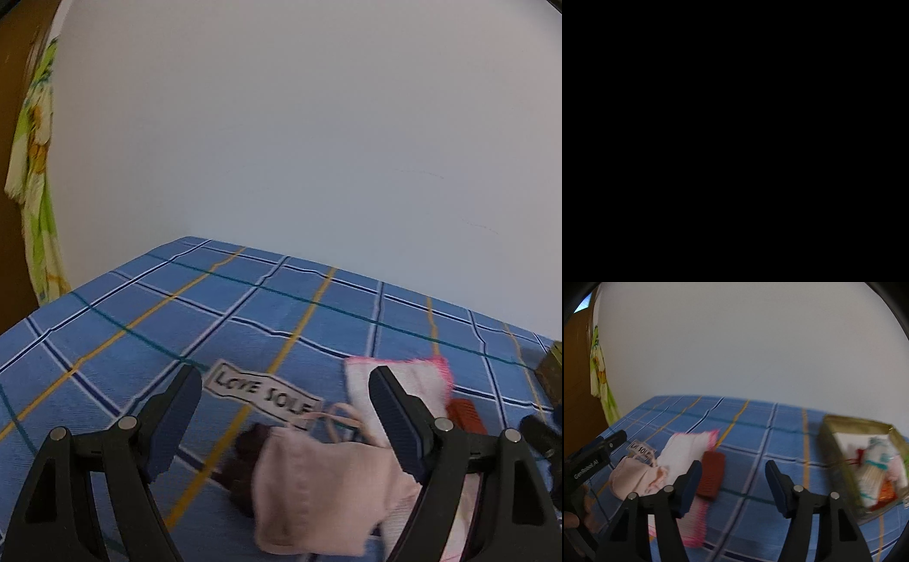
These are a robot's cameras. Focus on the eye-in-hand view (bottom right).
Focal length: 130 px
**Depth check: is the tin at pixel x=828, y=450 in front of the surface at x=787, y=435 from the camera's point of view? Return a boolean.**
True

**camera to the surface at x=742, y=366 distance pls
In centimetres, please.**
Its depth is about 30.8 centimetres.

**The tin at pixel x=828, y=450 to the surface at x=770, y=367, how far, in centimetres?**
They're about 22.2 centimetres apart.

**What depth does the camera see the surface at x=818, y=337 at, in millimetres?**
Roughly 195 millimetres from the viewpoint.

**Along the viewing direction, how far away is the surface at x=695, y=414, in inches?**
12.6 inches, roughly.

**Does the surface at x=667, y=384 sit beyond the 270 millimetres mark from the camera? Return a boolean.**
True

